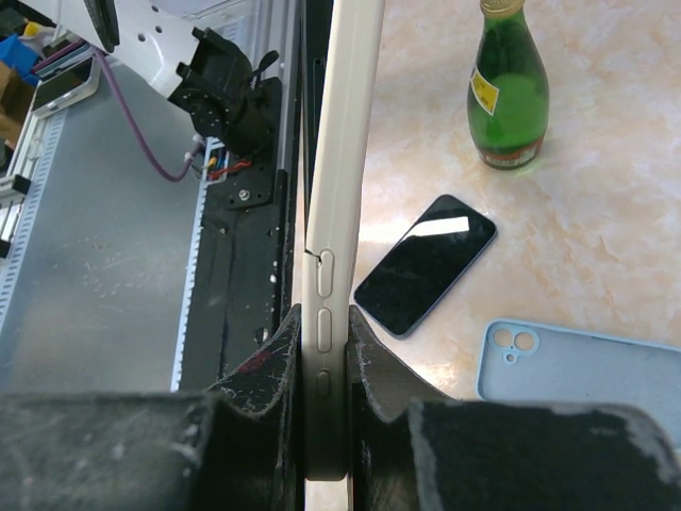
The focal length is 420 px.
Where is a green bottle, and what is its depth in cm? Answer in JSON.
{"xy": [509, 84], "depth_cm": 32.0}
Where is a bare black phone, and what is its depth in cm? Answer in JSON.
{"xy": [450, 234], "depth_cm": 41.1}
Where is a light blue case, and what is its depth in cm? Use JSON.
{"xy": [572, 366], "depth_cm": 33.7}
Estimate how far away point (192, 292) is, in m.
0.51
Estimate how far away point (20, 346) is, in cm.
59.1
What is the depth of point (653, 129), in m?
0.38
